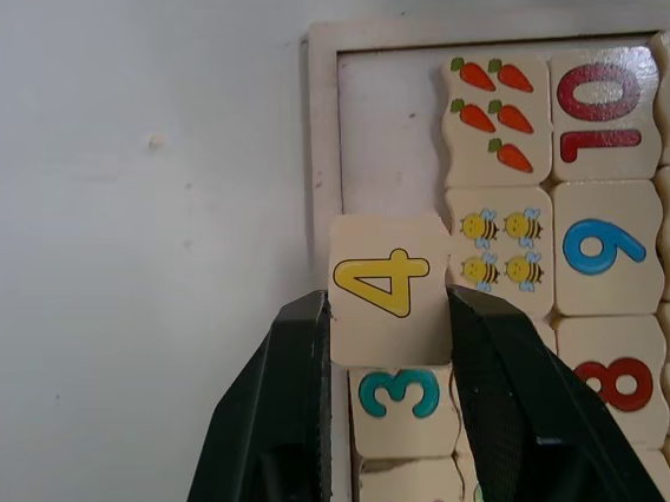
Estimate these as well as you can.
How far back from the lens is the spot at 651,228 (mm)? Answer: Roughly 120mm
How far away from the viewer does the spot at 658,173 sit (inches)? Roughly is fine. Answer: Roughly 5in
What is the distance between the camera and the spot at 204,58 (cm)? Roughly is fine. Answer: Roughly 13cm
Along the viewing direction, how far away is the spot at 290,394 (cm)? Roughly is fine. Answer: Roughly 7cm
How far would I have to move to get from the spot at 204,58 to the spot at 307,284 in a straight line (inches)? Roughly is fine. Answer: Roughly 3in
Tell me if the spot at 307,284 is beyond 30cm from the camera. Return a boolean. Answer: False
